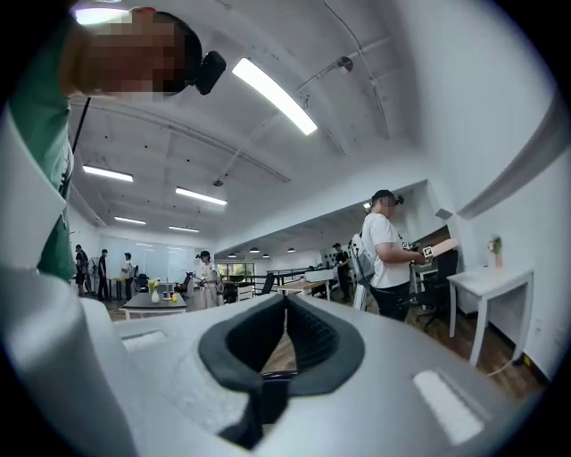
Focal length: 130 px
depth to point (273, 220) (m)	3.805
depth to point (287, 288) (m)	2.965
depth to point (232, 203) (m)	5.010
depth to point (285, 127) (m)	2.103
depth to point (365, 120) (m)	1.802
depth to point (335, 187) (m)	2.693
